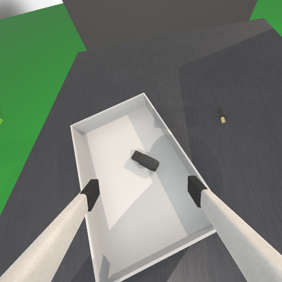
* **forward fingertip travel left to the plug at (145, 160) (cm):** 9.0
